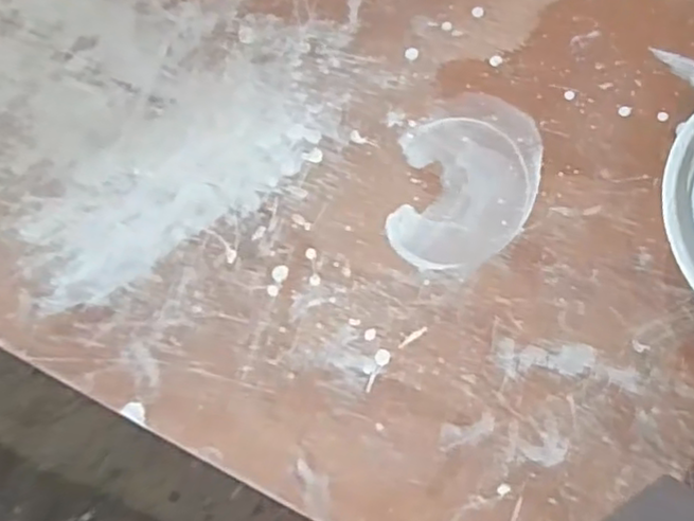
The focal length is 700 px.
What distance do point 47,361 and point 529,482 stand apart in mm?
321

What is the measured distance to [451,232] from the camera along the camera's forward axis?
1.537 feet

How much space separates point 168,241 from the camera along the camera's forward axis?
523 mm

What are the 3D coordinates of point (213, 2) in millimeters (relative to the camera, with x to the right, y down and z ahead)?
(-98, -202, 560)

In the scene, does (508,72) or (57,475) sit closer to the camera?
(508,72)

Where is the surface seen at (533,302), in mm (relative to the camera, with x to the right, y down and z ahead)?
(121, 26, 443)

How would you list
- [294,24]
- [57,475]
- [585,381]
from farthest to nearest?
[57,475]
[294,24]
[585,381]

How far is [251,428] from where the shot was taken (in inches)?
19.01

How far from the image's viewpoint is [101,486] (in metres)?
1.30

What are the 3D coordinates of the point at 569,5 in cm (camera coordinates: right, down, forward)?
(16.3, -18.9, 47.7)

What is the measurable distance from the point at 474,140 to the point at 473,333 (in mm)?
132

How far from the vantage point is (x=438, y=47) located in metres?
0.50

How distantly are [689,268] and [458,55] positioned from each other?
229mm

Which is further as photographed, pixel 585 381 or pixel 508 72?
pixel 508 72

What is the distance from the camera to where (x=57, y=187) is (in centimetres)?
55.4

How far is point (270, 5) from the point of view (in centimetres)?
54.7

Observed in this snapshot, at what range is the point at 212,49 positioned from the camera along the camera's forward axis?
0.55m

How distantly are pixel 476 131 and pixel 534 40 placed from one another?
8.4cm

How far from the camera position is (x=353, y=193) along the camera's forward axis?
49.3cm

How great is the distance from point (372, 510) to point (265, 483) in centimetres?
6.8

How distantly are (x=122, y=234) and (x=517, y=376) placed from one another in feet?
0.94

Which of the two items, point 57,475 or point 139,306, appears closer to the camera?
point 139,306

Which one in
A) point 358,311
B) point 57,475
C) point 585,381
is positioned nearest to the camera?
point 585,381
